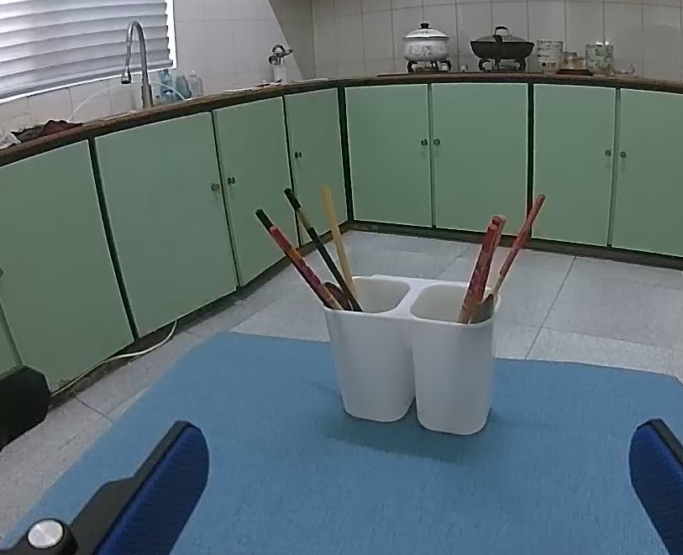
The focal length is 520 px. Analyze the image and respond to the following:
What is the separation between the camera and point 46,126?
137.3 cm

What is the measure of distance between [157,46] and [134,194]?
98.2cm

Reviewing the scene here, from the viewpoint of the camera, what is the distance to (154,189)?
5.268ft

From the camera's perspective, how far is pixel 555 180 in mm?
1996

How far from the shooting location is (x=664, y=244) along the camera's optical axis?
1.812m

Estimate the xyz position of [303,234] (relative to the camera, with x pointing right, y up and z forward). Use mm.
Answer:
(-172, 193, 2328)

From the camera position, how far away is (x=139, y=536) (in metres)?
0.084

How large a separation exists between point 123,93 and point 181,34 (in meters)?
0.455

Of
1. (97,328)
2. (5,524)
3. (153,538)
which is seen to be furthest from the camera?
(97,328)

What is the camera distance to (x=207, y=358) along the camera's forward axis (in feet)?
2.027

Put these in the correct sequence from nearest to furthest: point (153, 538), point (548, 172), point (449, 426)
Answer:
point (153, 538)
point (449, 426)
point (548, 172)

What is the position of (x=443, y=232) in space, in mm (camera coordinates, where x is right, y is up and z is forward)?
(476, 215, 2392)

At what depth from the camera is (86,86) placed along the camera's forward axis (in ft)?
6.011

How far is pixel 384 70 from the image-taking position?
2789 mm

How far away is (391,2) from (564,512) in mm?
2853

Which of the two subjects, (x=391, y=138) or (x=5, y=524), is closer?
(x=5, y=524)

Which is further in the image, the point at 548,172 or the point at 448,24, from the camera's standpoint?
the point at 448,24

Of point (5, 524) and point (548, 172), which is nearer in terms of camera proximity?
point (5, 524)

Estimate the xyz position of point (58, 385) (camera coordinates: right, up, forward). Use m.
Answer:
(-0.883, -0.322, 1.394)

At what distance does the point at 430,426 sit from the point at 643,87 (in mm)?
1815

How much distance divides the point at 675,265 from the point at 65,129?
2.314 metres

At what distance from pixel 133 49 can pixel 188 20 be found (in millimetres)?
404

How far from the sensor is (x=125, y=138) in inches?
58.24
